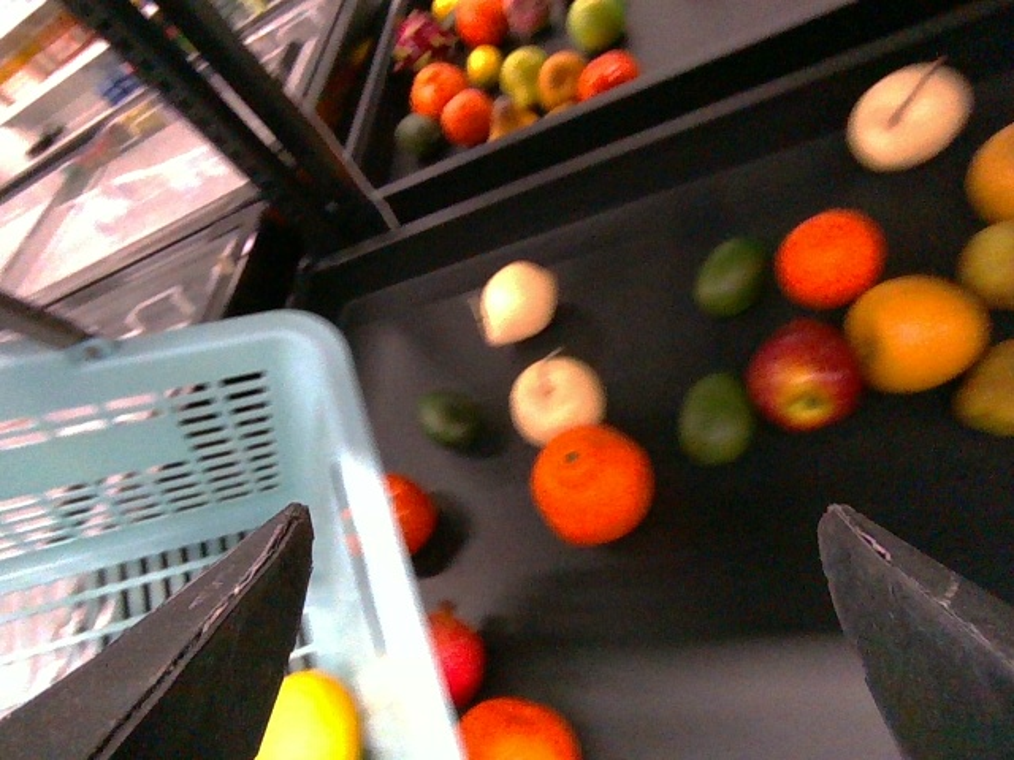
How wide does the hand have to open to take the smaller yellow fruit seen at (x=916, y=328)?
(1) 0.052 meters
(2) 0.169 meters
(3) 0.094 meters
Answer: (3)
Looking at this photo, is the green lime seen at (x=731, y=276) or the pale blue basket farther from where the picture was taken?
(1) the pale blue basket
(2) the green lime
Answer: (2)
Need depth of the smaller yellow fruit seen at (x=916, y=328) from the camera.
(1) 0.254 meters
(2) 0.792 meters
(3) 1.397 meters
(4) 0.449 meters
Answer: (4)
